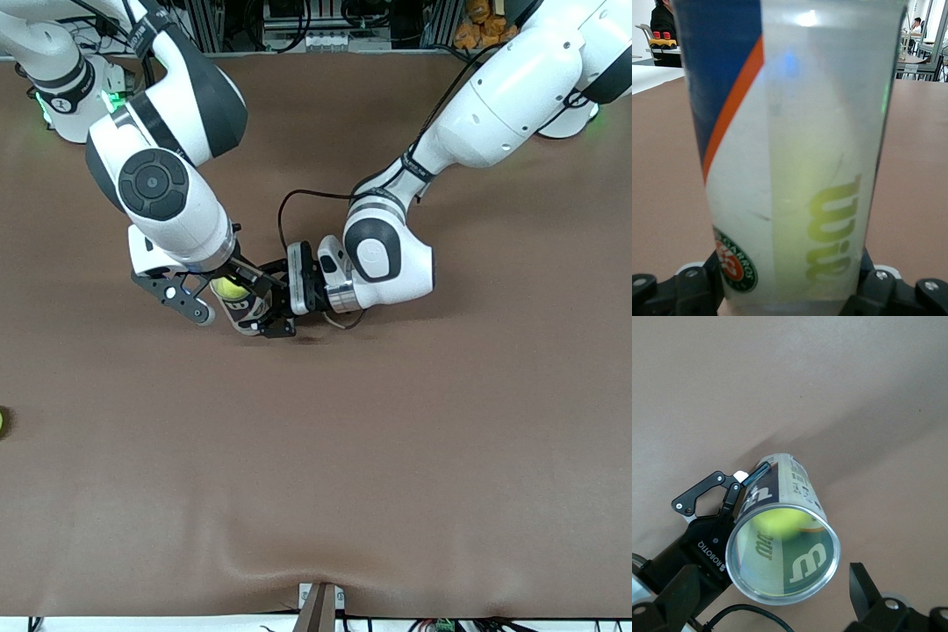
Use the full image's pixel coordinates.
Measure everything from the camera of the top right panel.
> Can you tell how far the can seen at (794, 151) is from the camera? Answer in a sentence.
I'd say 8 cm.
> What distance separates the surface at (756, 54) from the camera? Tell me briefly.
Depth: 7 cm.
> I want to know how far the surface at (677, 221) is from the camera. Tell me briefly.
29 cm, roughly.
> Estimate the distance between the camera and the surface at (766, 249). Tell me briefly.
Depth: 9 cm.
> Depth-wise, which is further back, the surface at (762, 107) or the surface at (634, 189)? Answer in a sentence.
The surface at (634, 189) is the farther one.
